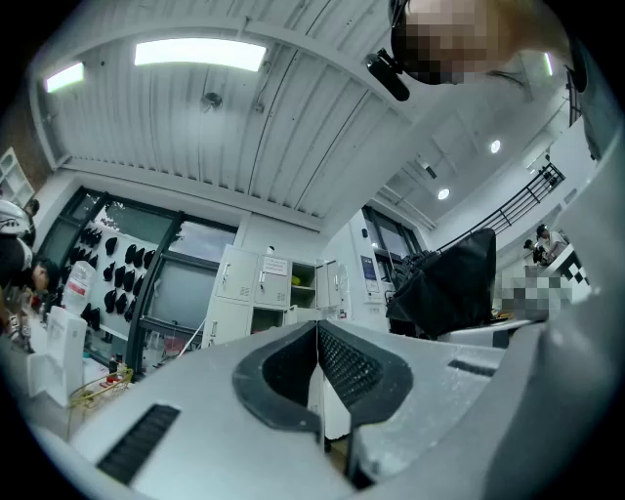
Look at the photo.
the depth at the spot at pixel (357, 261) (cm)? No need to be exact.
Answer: About 256 centimeters.
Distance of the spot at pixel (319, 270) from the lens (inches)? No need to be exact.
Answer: About 58 inches.
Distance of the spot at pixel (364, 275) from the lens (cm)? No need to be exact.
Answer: About 245 centimeters.
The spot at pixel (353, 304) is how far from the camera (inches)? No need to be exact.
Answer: About 80 inches.
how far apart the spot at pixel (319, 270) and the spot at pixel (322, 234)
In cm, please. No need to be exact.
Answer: About 113 centimeters.
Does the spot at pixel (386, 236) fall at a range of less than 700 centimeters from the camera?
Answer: Yes.
